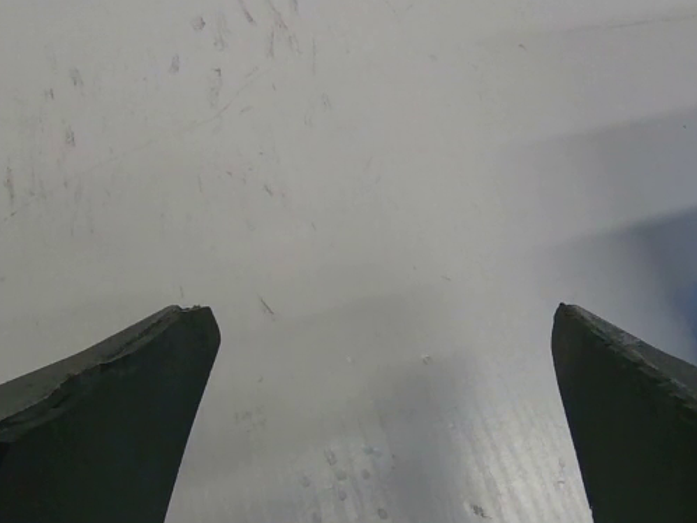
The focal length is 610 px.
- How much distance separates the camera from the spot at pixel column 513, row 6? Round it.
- roughly 0.28 metres
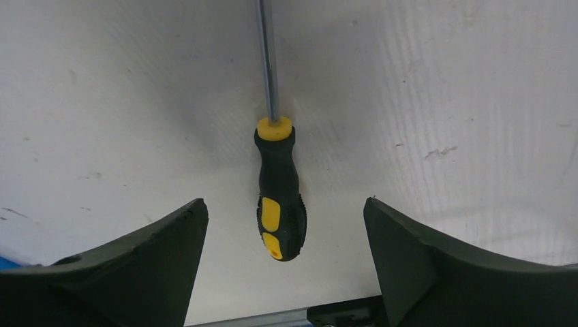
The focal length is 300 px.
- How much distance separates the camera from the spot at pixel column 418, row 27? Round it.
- roughly 0.12 metres
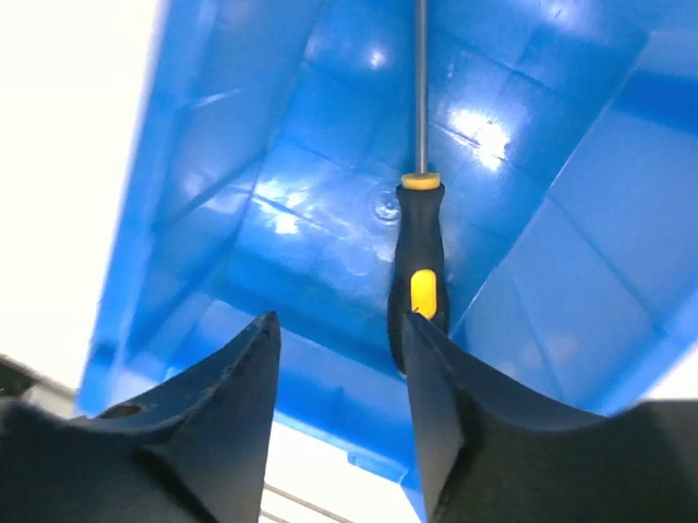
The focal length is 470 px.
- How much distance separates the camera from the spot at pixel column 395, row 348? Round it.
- roughly 0.25 metres
